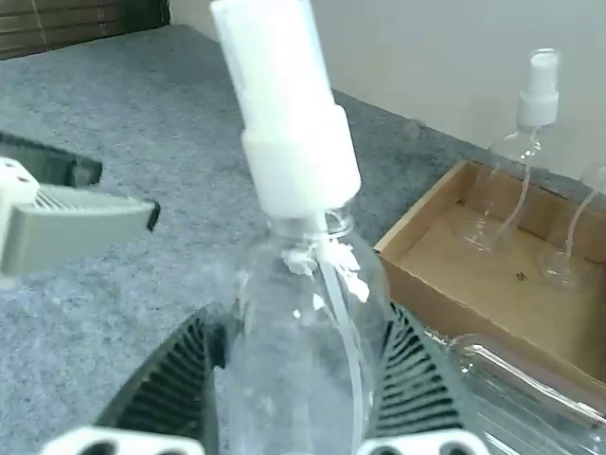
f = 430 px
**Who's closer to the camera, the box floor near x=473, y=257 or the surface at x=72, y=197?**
the surface at x=72, y=197

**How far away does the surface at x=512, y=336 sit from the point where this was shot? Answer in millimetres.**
230 mm

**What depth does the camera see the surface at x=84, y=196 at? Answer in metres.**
0.156 m

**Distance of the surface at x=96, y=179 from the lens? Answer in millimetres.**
201 mm

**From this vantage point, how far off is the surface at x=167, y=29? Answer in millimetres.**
673 mm

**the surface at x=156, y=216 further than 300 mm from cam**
no

